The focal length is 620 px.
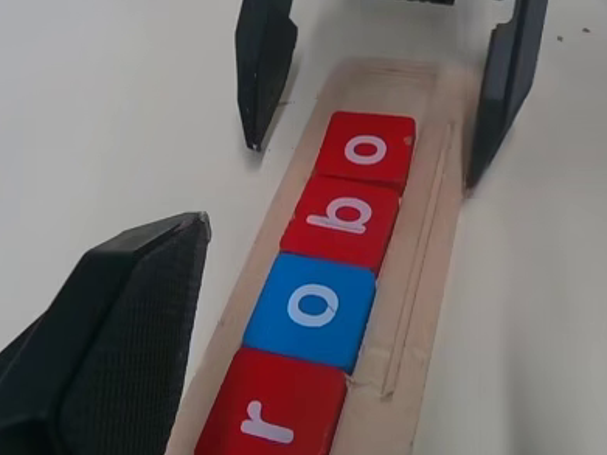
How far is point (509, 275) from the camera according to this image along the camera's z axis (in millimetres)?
186

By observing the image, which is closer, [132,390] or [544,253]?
[132,390]

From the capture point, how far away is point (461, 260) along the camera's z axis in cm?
19.3

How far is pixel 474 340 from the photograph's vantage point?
0.177m

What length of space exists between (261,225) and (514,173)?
0.294 ft

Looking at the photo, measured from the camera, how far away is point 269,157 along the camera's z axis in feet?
0.749

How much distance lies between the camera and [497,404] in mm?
165

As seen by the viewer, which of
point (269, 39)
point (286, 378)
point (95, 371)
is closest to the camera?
point (95, 371)

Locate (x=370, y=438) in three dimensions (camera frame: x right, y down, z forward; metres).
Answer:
(0.017, 0.053, 0.158)

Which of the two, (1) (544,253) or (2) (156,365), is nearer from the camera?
(2) (156,365)

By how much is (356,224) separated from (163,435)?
0.112 metres

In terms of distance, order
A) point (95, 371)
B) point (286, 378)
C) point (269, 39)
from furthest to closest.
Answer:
point (269, 39) > point (286, 378) > point (95, 371)

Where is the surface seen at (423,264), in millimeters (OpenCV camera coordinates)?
(37, 11, 187)

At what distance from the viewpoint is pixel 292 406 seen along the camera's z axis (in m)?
0.157

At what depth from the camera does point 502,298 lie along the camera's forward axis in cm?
18.2

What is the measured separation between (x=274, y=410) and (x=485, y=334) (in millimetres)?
65

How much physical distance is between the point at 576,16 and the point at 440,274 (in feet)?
0.508

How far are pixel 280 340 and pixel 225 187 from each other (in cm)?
7.5

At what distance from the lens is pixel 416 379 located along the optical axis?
167 mm

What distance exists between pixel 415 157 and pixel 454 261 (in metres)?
0.041

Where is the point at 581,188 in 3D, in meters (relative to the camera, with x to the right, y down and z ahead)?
(0.095, -0.013, 0.200)

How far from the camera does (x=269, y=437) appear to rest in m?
0.153

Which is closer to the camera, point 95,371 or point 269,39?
point 95,371
